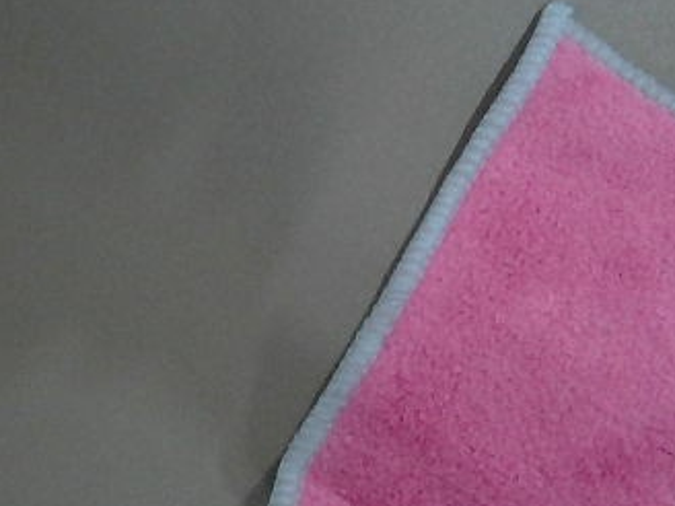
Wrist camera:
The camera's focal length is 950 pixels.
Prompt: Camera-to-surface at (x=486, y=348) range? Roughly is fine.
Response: about 24 centimeters

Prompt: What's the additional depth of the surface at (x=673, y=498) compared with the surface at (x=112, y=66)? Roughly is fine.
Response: about 4 centimeters

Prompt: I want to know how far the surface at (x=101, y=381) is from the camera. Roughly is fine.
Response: about 22 centimeters

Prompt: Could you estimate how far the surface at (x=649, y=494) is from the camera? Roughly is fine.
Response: about 25 centimeters

